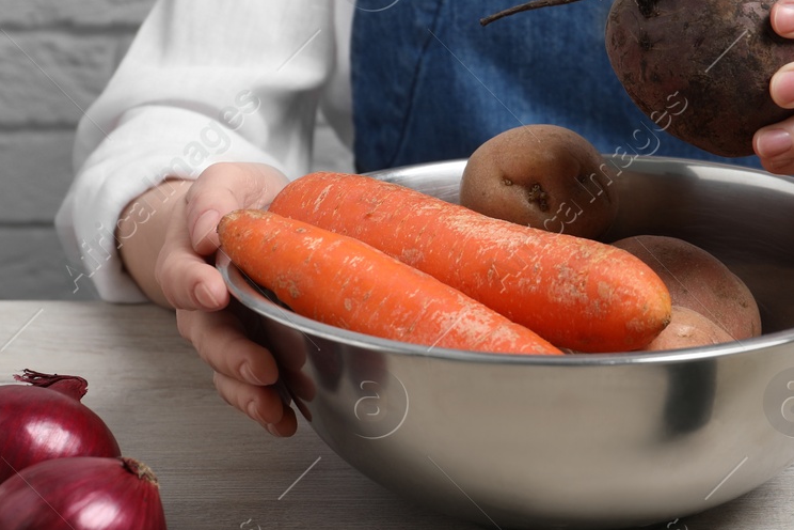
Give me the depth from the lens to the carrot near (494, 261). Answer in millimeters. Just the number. 901
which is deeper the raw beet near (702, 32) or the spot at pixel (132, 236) spot at pixel (132, 236)
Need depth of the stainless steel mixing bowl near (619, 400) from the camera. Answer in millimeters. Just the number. 805
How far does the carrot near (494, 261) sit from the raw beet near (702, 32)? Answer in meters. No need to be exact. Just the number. 0.13
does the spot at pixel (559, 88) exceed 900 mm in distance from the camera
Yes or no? Yes.
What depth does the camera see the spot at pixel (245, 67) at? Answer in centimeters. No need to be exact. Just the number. 129
